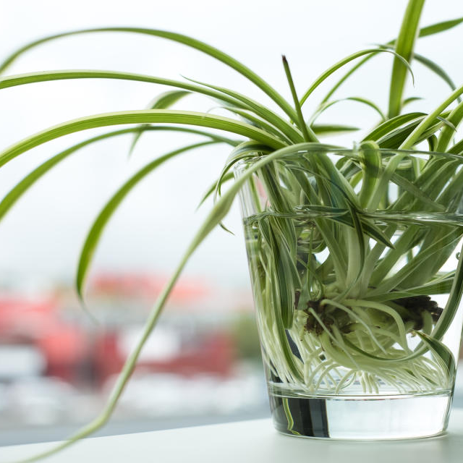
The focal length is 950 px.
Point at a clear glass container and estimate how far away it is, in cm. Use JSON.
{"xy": [361, 285], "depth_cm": 34.0}
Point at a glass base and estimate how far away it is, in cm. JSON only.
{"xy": [361, 415], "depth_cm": 33.5}
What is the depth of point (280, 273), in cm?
34.3
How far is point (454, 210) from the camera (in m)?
0.351
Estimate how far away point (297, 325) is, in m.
0.342
